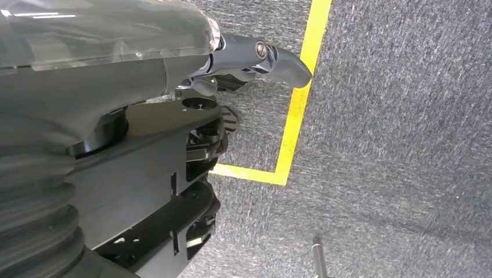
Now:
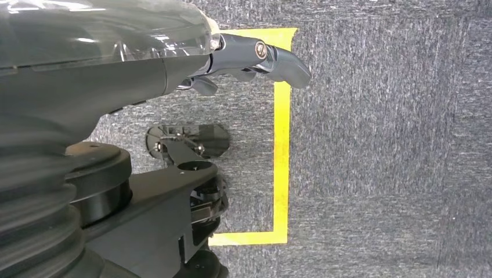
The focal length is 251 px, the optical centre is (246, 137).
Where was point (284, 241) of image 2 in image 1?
[283, 183]
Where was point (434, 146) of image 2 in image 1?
[465, 122]
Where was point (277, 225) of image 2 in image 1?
[279, 168]
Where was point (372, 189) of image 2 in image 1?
[383, 153]
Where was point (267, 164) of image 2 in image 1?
[282, 108]
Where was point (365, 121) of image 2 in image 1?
[398, 81]
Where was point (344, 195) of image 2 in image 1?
[353, 153]
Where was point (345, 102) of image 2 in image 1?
[382, 56]
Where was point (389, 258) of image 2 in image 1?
[379, 218]
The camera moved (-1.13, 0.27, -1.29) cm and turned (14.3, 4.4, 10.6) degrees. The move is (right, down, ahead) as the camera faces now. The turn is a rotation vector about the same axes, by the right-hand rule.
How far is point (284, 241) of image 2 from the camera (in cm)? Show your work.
Match in image 1: (283, 183)
Lens distortion: small
With the camera's turn undone = (283, 183) rotated by (-14.3, -4.4, -10.6) degrees = (280, 245)
Parallax in x = 280 - 284 = -4 px, too small to triangulate
Estimated depth ≈ 59.5 cm
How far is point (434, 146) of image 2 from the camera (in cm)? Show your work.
Match in image 1: (465, 122)
Lens distortion: small
With the camera's turn undone = (465, 122) rotated by (-14.3, -4.4, -10.6) degrees = (432, 148)
Parallax in x = 432 - 434 = -2 px, too small to triangulate
Estimated depth ≈ 55.8 cm
